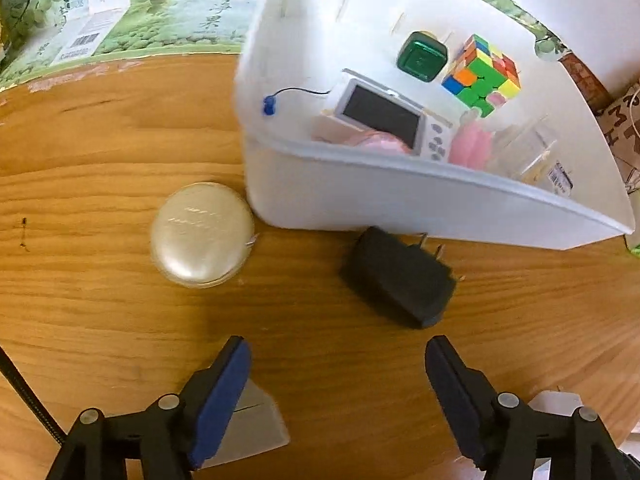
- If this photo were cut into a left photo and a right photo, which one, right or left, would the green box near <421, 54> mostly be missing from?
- Left
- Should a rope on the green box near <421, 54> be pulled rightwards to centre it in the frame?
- No
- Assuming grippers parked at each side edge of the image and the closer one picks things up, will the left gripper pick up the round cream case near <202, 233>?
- Yes
